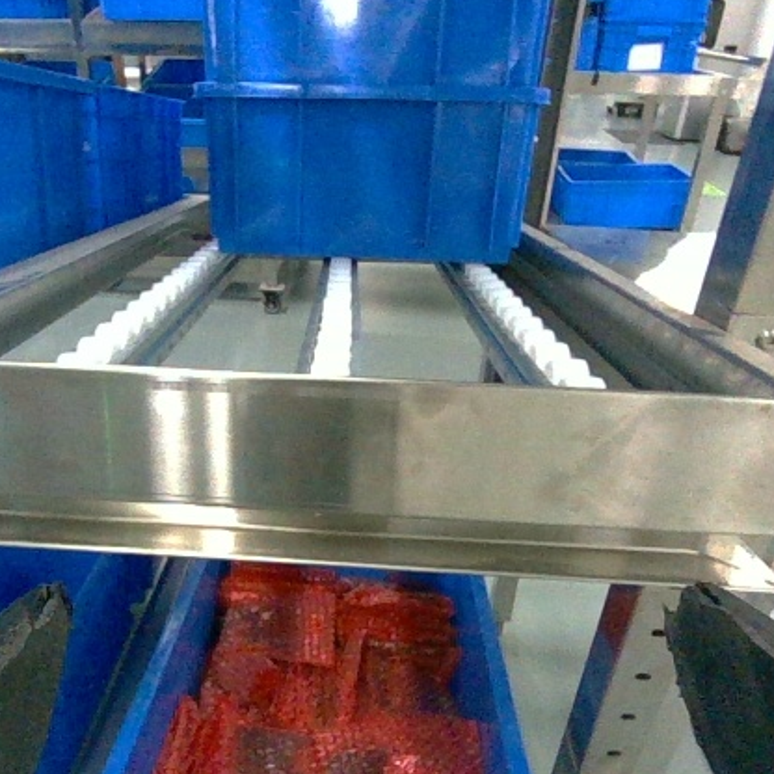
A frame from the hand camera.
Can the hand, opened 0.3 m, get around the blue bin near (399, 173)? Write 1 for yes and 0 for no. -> 1
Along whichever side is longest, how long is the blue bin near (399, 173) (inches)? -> It's about 12.9 in long.
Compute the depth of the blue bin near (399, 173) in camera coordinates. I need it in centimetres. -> It's about 76.3 cm away.
